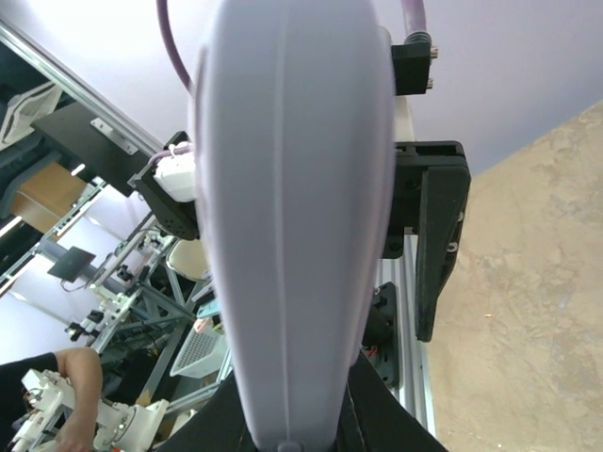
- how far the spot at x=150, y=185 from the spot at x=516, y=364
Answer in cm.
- 48.2 centimeters
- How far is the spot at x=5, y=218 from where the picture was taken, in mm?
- 3712 millimeters
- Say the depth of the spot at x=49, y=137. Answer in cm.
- 74.6 centimeters
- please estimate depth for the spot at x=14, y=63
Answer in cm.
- 331.2 centimeters
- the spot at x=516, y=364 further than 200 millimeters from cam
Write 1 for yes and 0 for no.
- 1
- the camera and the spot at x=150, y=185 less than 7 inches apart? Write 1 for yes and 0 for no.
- 0
